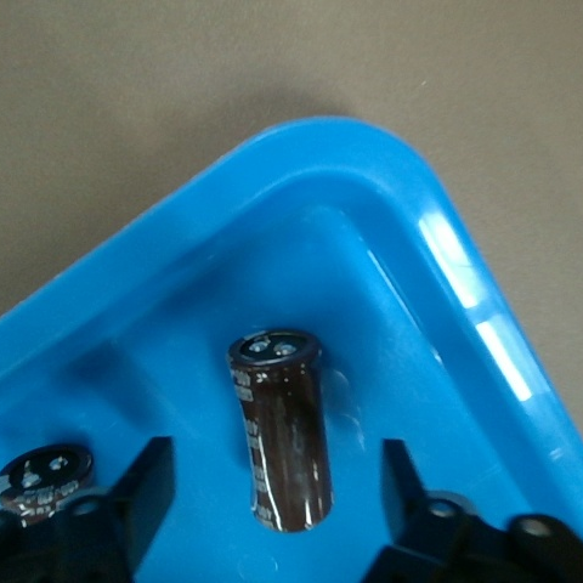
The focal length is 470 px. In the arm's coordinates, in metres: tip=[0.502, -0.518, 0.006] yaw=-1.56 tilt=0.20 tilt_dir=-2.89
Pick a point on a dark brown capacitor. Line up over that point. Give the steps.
Dark brown capacitor: at (282, 437)
Going straight down, the gripper lands at: (276, 474)
Gap right in the picture: about 0.003 m
Gap up in the picture: about 0.024 m
Picture right, in the arm's axes = (cos(yaw), sin(yaw)) = (cos(-1.56), sin(-1.56)) = (0.011, -1.000)
Picture up, in the arm's axes = (-sin(yaw), cos(yaw)) = (1.000, 0.011)
Move = gap right * picture right + gap up * picture up = 0.003 * (0.011, -1.000) + 0.024 * (1.000, 0.011) = (0.024, -0.003) m
Goal = tip + move = (0.502, -0.518) + (0.024, -0.003) = (0.526, -0.521) m
Length of the move = sqrt(0.024^2 + (-0.003)^2) = 0.024 m
Lined up before moving (within 0.02 m)? 0.024 >= 0.02, so no
